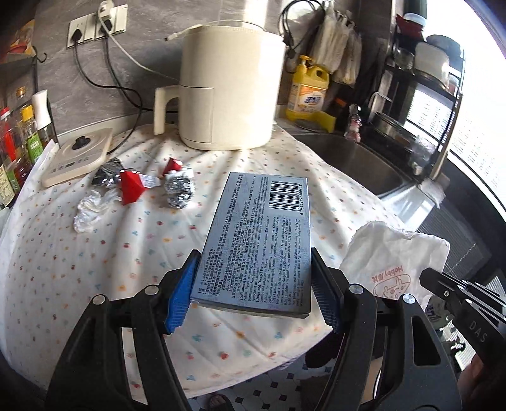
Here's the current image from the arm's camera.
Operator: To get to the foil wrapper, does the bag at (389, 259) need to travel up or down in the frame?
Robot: Up.
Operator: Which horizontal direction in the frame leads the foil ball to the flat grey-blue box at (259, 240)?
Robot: Right.
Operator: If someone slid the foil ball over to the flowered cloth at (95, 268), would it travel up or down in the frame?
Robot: Down.
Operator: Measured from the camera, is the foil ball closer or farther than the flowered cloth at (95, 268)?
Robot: Farther.
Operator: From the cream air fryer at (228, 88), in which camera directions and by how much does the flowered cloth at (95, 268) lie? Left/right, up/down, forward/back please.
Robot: Left: 13.9 cm, down: 27.5 cm, back: 13.8 cm.
